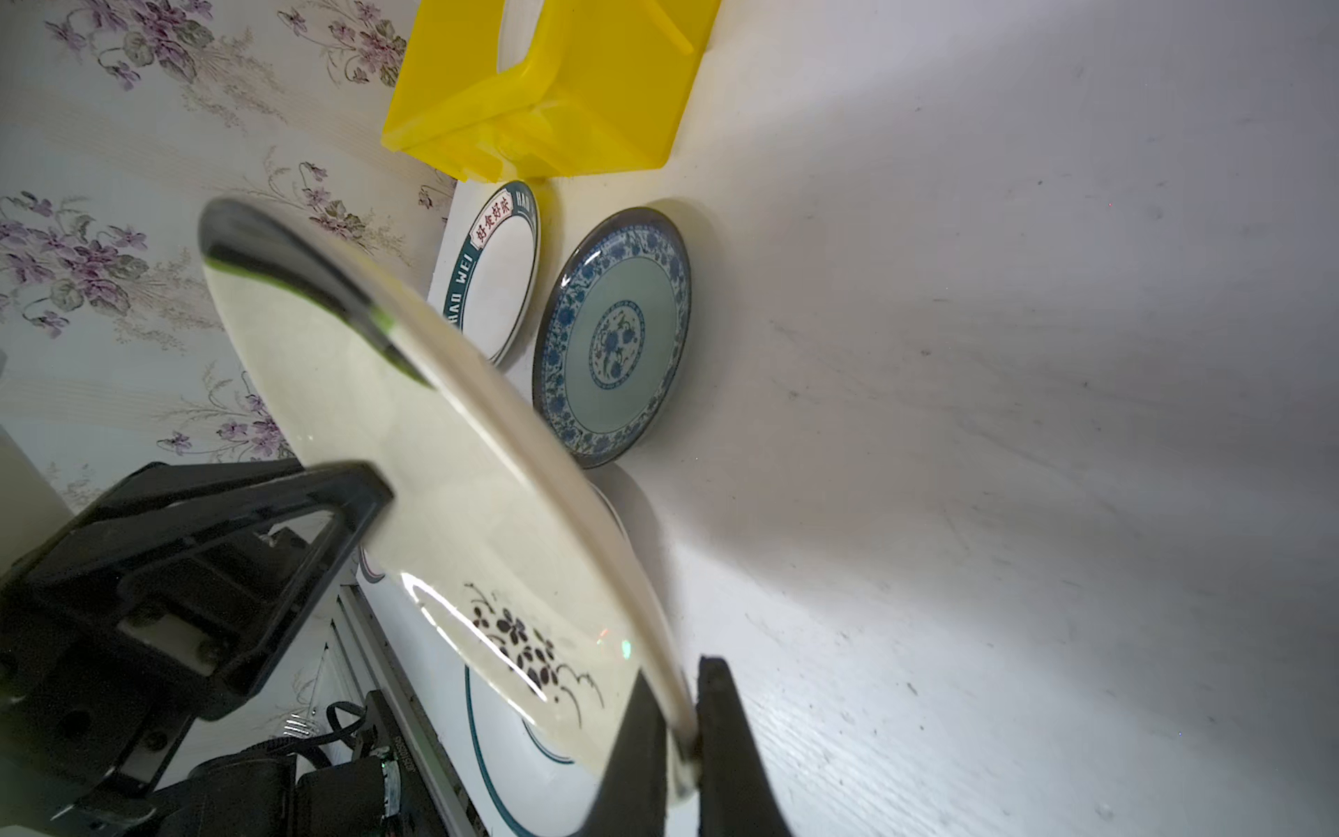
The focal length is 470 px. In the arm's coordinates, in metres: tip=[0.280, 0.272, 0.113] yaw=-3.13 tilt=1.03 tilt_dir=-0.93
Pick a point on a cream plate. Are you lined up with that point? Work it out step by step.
Cream plate: pixel (509, 600)
Going straight down, the gripper lands at: (874, 633)
Offset right in the picture: about -0.078 m
Offset up in the picture: about 0.012 m
Picture right, in the arm's axes = (cos(yaw), sin(yaw)) = (cos(-3.13), sin(-3.13)) = (-1.000, -0.012)
Picture up, in the arm's axes = (-sin(yaw), cos(yaw)) = (0.012, -1.000)
Move = offset right * picture right + offset up * picture up = -0.078 * (-1.000, -0.012) + 0.012 * (0.012, -1.000) = (0.078, -0.011) m
New position = tip + move = (0.280, 0.272) + (0.078, -0.011) = (0.358, 0.261) m
Length of the move = sqrt(0.078^2 + (-0.011)^2) = 0.079 m
Lined up (within 0.02 m)? 0.079 >= 0.02, so no
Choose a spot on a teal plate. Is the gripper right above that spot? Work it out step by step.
Teal plate: pixel (621, 300)
Going straight down, the gripper lands at: (874, 633)
Offset right in the picture: about -0.135 m
Offset up in the picture: about 0.174 m
Picture right, in the arm's axes = (cos(yaw), sin(yaw)) = (cos(-3.13), sin(-3.13)) = (-1.000, -0.012)
Picture up, in the arm's axes = (-sin(yaw), cos(yaw)) = (0.012, -1.000)
Move = offset right * picture right + offset up * picture up = -0.135 * (-1.000, -0.012) + 0.174 * (0.012, -1.000) = (0.137, -0.172) m
New position = tip + move = (0.280, 0.272) + (0.137, -0.172) = (0.417, 0.100) m
Length of the move = sqrt(0.137^2 + (-0.172)^2) = 0.220 m
Lined up (within 0.02 m)? 0.220 >= 0.02, so no
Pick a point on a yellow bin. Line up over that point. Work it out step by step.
Yellow bin: pixel (583, 111)
Going straight down, the gripper lands at: (874, 633)
Offset right in the picture: about -0.097 m
Offset up in the picture: about 0.241 m
Picture right, in the arm's axes = (cos(yaw), sin(yaw)) = (cos(-3.13), sin(-3.13)) = (-1.000, -0.012)
Picture up, in the arm's axes = (-sin(yaw), cos(yaw)) = (0.012, -1.000)
Move = offset right * picture right + offset up * picture up = -0.097 * (-1.000, -0.012) + 0.241 * (0.012, -1.000) = (0.100, -0.240) m
New position = tip + move = (0.280, 0.272) + (0.100, -0.240) = (0.380, 0.032) m
Length of the move = sqrt(0.100^2 + (-0.240)^2) = 0.260 m
Already lined up (within 0.02 m)? 0.260 >= 0.02, so no
